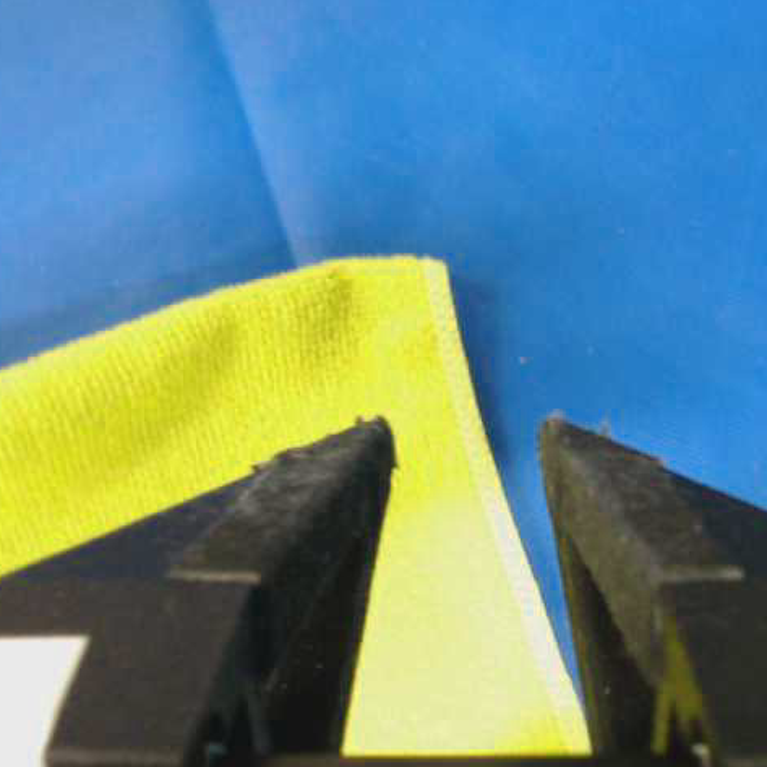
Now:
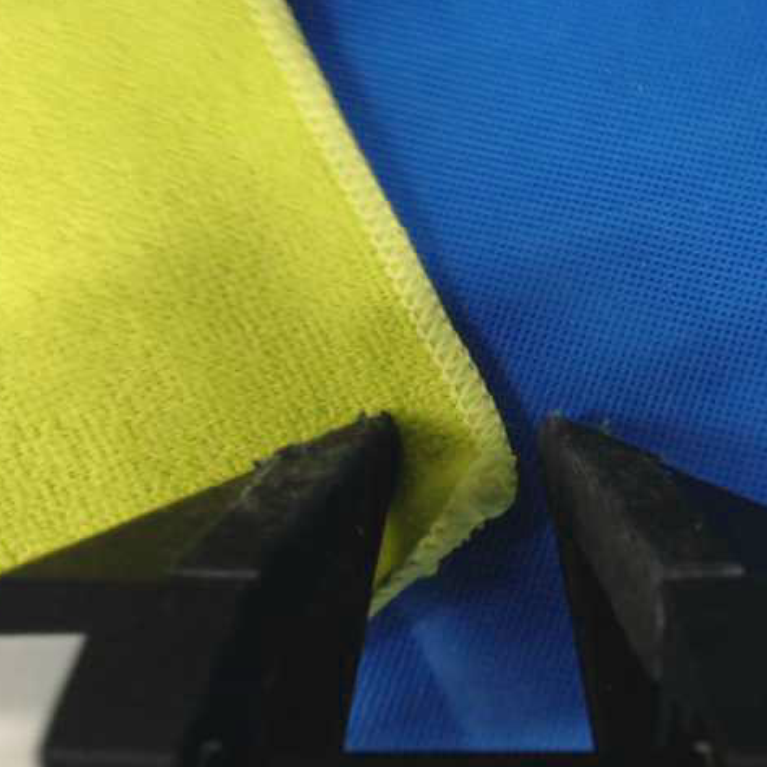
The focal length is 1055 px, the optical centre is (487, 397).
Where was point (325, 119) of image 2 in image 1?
[501, 513]
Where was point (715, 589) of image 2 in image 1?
on the gripper
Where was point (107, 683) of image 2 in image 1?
on the gripper
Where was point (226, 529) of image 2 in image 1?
on the gripper
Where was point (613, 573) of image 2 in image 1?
on the gripper
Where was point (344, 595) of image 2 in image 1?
on the gripper
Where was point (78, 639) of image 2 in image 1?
on the gripper
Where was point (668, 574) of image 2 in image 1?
on the gripper
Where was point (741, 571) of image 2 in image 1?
on the gripper
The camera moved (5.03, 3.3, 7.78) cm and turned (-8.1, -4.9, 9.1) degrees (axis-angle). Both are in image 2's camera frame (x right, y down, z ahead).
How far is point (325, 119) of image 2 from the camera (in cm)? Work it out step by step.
Same point in image 1: (501, 513)
Lens distortion: small
With the camera's turn undone = (501, 513) rotated by (8.1, 4.9, -9.1) degrees = (597, 353)
Shift in x = 597 - 325 = 272 px
Pixels from centre = 597 - 487 = 110 px
Depth = (focal length * move right - pixels from centre * move ahead) / shift = (1055 * 5.03 - 110 * 7.78) / 272 = (5306.65 - 855.8) / 272 = 4450.85 / 272 = 16.4 cm
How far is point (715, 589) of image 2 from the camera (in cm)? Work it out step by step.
Same point in image 1: it moves with the camera, so can't triangulate
Estimated depth ~ 8.5 cm
